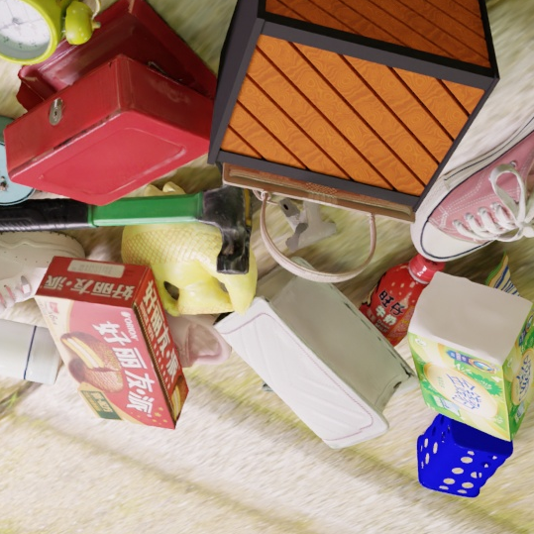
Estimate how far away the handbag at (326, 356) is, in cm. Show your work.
Edge pixels: (255, 296), (387, 428)
Real size ≈ 20.3 cm
Size in the image = √((387 − 255)² + (428 − 296)²) = 187 px
Focal length ≈ 910 px
Depth = focal length × real size / size in the image = 910 × 20.3 / 187 = 98.8 cm
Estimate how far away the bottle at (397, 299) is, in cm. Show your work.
Edge pixels: (420, 254), (377, 329)
Real size ≈ 9.3 cm
Size in the image = √((420 − 377)² + (329 − 254)²) = 86 px
Depth = focal length × real size / size in the image = 910 × 9.3 / 86 = 98.4 cm
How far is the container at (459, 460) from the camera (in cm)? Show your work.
Edge pixels: (417, 438), (497, 469)
Real size ≈ 11.0 cm
Size in the image = √((497 − 417)² + (469 − 438)²) = 86 px
Depth = focal length × real size / size in the image = 910 × 11.0 / 86 = 116.4 cm
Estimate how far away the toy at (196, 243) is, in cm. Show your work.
Edge pixels: (121, 257), (254, 257)
Real size ≈ 13.7 cm
Size in the image = 254 − 121 = 133 px
Depth = focal length × real size / size in the image = 910 × 13.7 / 133 = 93.7 cm
